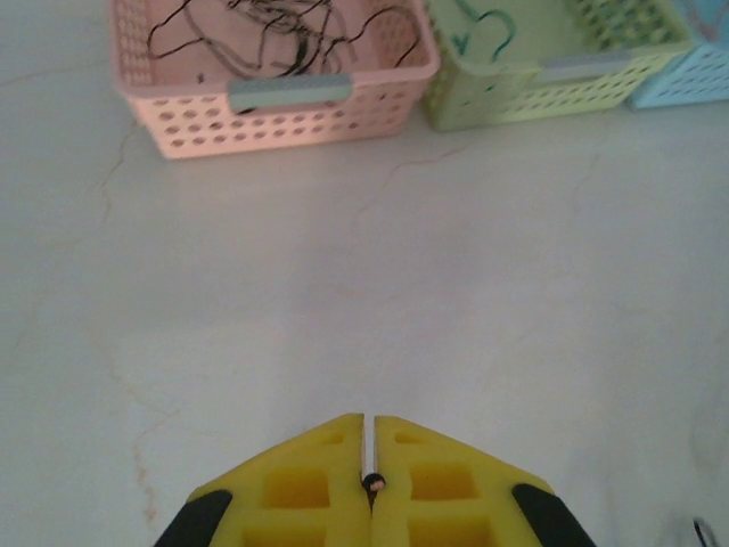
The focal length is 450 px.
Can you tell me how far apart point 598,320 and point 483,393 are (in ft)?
0.373

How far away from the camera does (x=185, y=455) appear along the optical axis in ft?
0.896

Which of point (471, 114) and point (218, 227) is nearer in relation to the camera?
point (218, 227)

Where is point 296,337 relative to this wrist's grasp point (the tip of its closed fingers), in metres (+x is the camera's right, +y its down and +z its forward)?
(-0.049, 0.010, 0.215)

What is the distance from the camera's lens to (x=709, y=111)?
44.4cm

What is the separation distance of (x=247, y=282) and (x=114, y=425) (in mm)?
121

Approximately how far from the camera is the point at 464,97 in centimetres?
34.1

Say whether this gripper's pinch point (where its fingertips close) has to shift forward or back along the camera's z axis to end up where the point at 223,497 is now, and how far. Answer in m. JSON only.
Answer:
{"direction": "back", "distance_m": 0.031}

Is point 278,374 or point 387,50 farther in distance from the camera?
point 387,50

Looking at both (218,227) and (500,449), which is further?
(218,227)

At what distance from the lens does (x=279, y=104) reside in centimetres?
28.5

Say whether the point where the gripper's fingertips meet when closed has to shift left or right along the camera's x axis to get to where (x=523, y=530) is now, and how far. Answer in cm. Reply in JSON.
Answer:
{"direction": "right", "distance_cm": 1.8}

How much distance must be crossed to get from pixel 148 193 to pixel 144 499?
0.207m

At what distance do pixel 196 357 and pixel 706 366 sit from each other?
380 millimetres

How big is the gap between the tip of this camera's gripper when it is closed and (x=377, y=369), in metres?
0.217

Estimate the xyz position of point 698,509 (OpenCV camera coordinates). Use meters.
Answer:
(0.229, 0.163, 0.305)

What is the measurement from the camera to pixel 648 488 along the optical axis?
0.305 meters

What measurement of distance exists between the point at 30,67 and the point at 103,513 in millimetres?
337

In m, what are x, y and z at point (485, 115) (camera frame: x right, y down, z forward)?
(0.101, -0.132, 0.375)

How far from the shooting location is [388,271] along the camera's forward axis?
1.099 ft

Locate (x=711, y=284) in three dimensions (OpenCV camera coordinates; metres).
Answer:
(0.291, 0.010, 0.372)

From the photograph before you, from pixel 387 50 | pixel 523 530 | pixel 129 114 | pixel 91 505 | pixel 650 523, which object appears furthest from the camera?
pixel 387 50

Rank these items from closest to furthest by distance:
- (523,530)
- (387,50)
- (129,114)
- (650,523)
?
(523,530)
(650,523)
(129,114)
(387,50)

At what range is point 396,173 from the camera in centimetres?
36.7

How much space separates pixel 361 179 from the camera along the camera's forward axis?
14.16 inches

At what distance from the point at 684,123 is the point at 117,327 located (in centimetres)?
52.7

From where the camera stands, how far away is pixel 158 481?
0.266m
